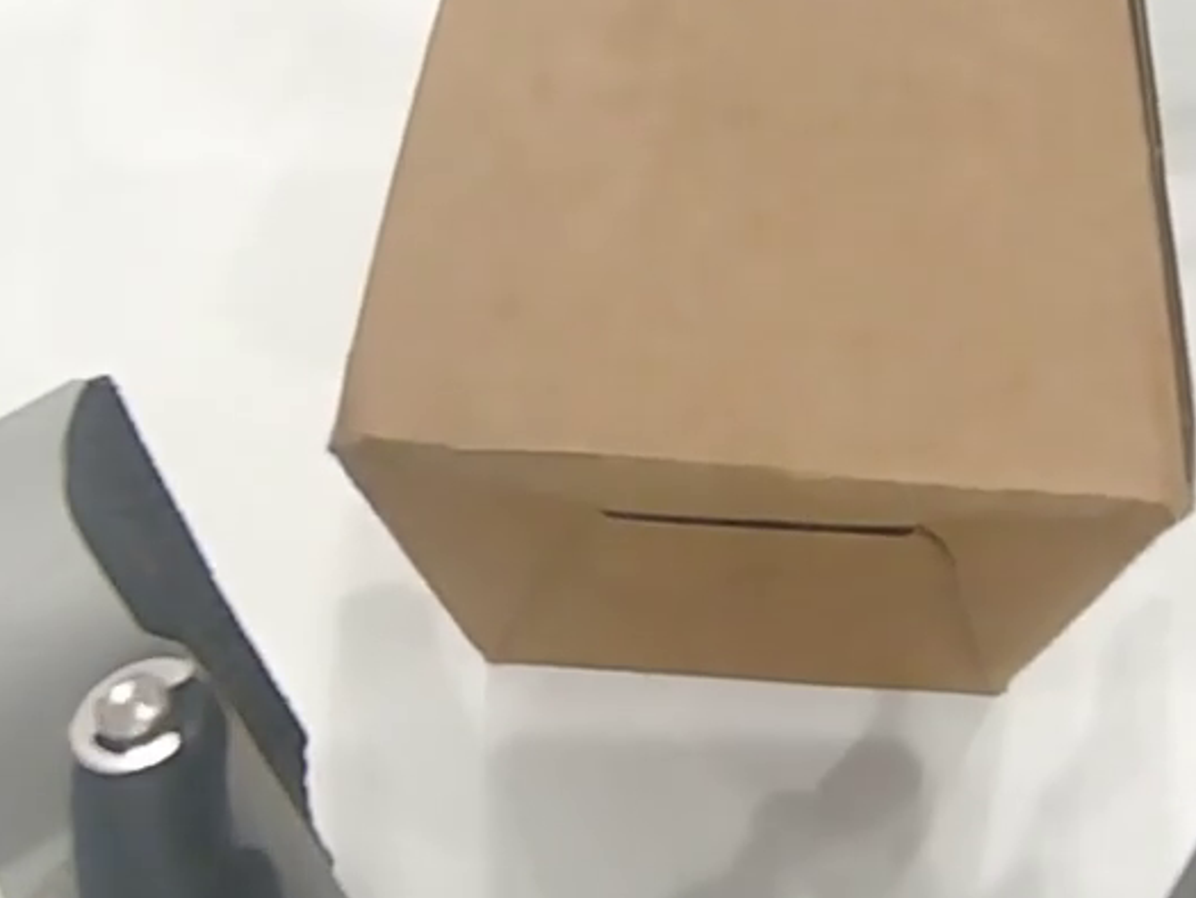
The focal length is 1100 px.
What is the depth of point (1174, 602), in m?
0.177
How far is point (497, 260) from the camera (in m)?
0.097
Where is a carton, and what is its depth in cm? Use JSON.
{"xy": [773, 219], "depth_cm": 9.9}
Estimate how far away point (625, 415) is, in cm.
9.3
